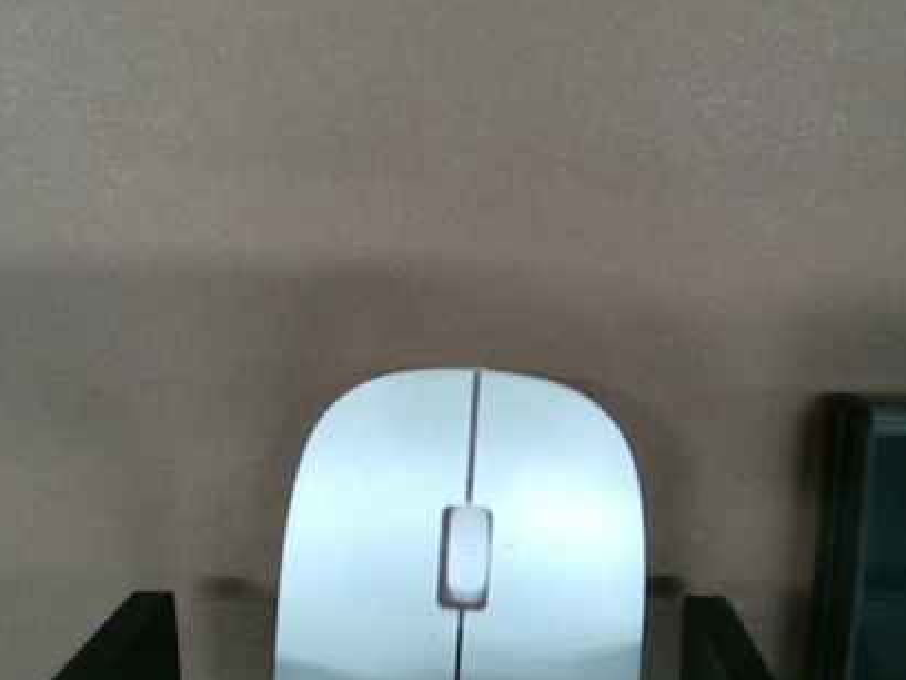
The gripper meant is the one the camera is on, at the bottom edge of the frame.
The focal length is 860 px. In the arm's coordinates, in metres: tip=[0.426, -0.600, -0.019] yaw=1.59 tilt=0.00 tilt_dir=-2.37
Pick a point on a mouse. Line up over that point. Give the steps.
Mouse: at (460, 618)
Spot straight below the gripper: (430, 648)
Offset right in the picture ≈ 0.007 m
Offset up in the picture ≈ 0.022 m
Picture right, in the arm's axes = (cos(yaw), sin(yaw)) = (cos(1.59), sin(1.59)) = (-0.019, 1.000)
Picture up, in the arm's axes = (-sin(yaw), cos(yaw)) = (-1.000, -0.019)
Move = offset right * picture right + offset up * picture up = 0.007 * (-0.019, 1.000) + 0.022 * (-1.000, -0.019) = (-0.022, 0.007) m
Goal = tip + move = (0.426, -0.600) + (-0.022, 0.007) = (0.404, -0.593) m
Length of the move = sqrt((-0.022)^2 + 0.007^2) = 0.023 m
Lined up to begin with (within 0.02 m)? 0.023 >= 0.02, so no
